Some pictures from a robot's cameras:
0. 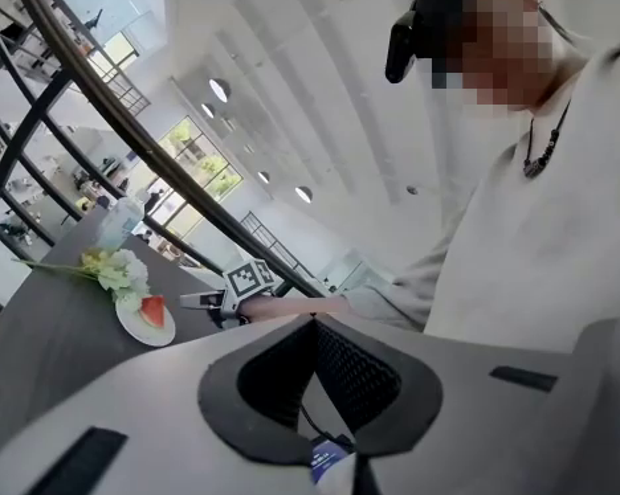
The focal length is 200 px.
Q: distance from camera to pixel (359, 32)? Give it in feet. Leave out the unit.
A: 5.6
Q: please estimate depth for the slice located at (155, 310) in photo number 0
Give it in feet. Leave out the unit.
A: 1.3
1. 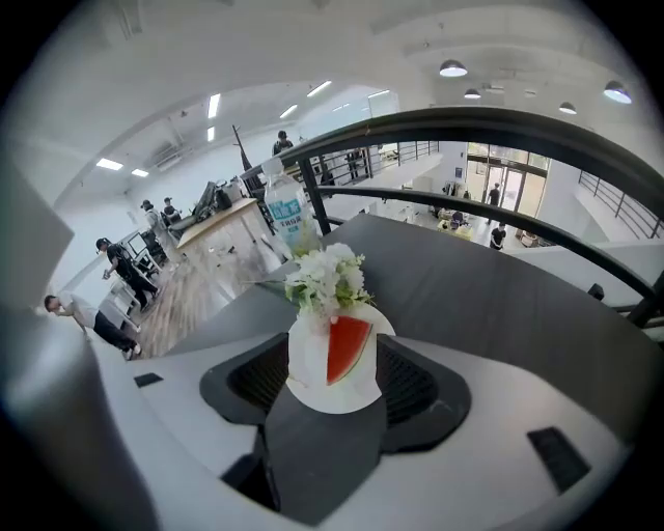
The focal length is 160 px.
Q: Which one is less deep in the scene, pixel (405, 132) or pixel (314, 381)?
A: pixel (314, 381)
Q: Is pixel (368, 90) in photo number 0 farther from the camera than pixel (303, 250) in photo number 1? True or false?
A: True.
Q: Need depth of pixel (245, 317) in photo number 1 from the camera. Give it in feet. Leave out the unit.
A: 0.9
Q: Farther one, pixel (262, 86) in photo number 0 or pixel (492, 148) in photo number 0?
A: pixel (262, 86) in photo number 0
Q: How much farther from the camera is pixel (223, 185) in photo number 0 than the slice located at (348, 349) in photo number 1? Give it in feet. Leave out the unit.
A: 23.7
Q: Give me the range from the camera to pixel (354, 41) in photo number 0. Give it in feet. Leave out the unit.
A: 6.2
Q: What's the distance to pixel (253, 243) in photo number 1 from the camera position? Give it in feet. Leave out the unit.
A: 8.0
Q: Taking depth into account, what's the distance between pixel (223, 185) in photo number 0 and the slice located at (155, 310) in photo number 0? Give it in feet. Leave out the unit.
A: 26.6
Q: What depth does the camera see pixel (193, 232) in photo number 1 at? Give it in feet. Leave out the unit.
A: 3.9
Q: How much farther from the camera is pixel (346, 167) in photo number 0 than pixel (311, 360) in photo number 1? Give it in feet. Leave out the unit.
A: 15.2
